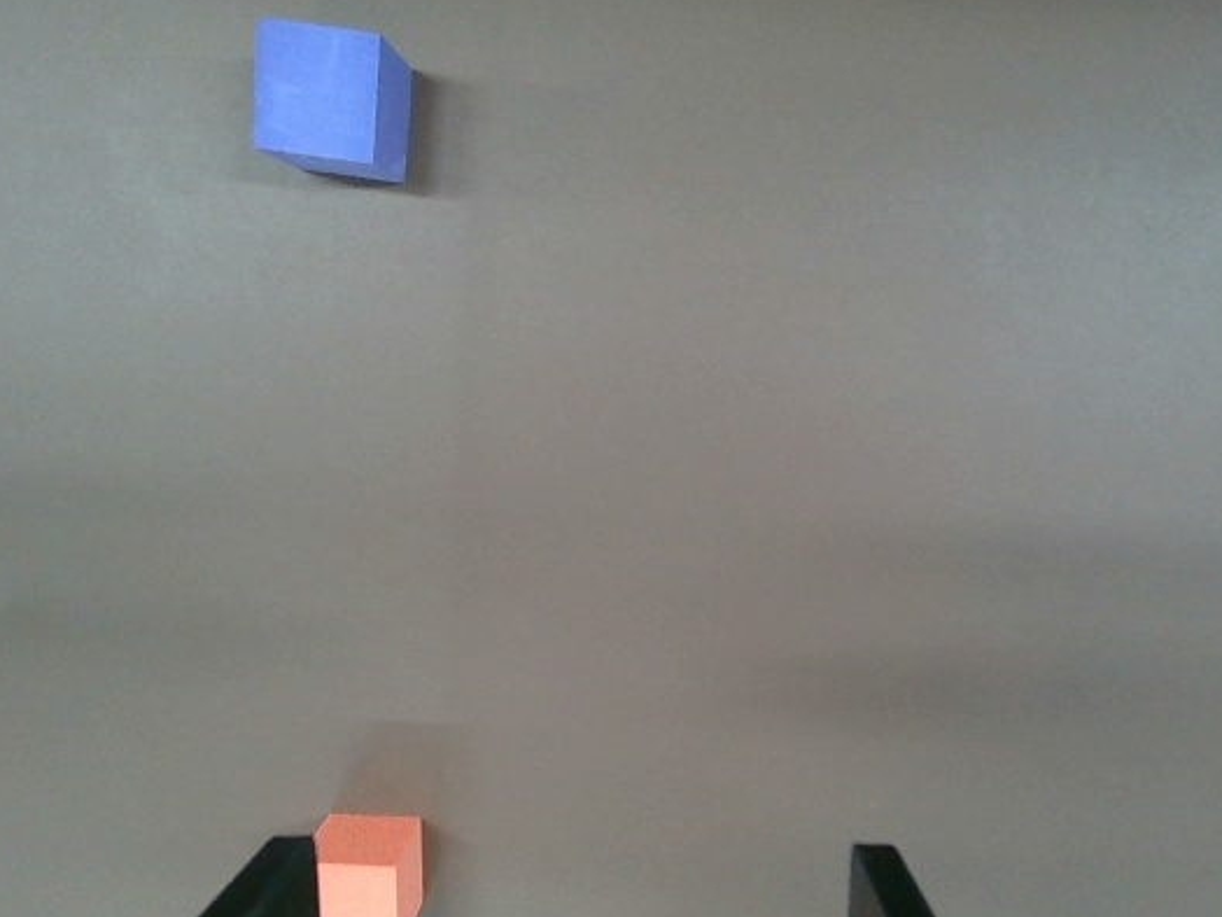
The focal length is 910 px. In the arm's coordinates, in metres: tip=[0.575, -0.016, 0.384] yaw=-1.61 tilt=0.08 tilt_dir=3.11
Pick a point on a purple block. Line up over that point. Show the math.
Purple block: at (332, 99)
Spot straight below the gripper: (627, 506)
Error right in the picture ~ -0.140 m
Error up in the picture ~ 0.214 m
Picture right, in the arm's axes = (cos(yaw), sin(yaw)) = (cos(-1.61), sin(-1.61)) = (-0.039, -0.999)
Picture up, in the arm's axes = (-sin(yaw), cos(yaw)) = (0.999, -0.039)
Move = error right * picture right + error up * picture up = -0.140 * (-0.039, -0.999) + 0.214 * (0.999, -0.039) = (0.219, 0.132) m
Goal = tip + move = (0.575, -0.016) + (0.219, 0.132) = (0.794, 0.116) m
Distance to move = sqrt(0.219**2 + 0.132**2) = 0.256 m
Lined up to begin with (within 0.02 m)? 0.256 >= 0.02, so no
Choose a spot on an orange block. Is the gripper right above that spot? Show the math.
Orange block: at (369, 887)
Spot straight below the gripper: (627, 506)
Error right in the picture ~ -0.155 m
Error up in the picture ~ -0.220 m
Picture right, in the arm's axes = (cos(yaw), sin(yaw)) = (cos(-1.61), sin(-1.61)) = (-0.039, -0.999)
Picture up, in the arm's axes = (-sin(yaw), cos(yaw)) = (0.999, -0.039)
Move = error right * picture right + error up * picture up = -0.155 * (-0.039, -0.999) + (-0.220) * (0.999, -0.039) = (-0.214, 0.163) m
Goal = tip + move = (0.575, -0.016) + (-0.214, 0.163) = (0.361, 0.147) m
Distance to move = sqrt((-0.214)**2 + 0.163**2) = 0.269 m
Lined up (within 0.02 m)? 0.269 >= 0.02, so no
